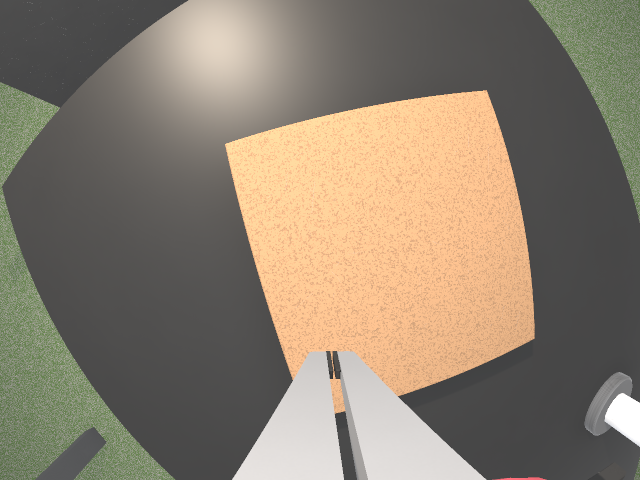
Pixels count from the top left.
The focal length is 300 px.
**What translation, sideways and vertical only, points the jaws at the box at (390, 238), in cm? Roughly is fine. Count left and down as positive.**
(-4, -6)

**What is the projected distance from the fingertips to the spot at (95, 267) along the approach direction, in cm? Roughly is fine.**
7

**How much lateral travel brings the tool tip in line with the spot at (95, 267), in cm? Roughly is fine. Use signs: + is left.**
19

**lateral offset of the spot at (444, 233) from the gripper fingers, in cm? Roughly is fine. Use signs: + is left.**
-8

**I'm teleoperating. How do I nudge the gripper in its own frame to get to the spot at (210, 353), in cm? Roughly is fine. Use signs: + is left and down and forward.**
(9, 3, 7)

**in gripper-cam coordinates, is the spot at (444, 233) an up move or a down move?**
up

**In the gripper frame, how far must I translate up or down so I'm aligned with the spot at (95, 267), in cm? Roughly is fine. Use signs: + is down.**
-3

**Distance from the jaw tips to the box along the approach axis, in cm? Roughly is fine.**
5

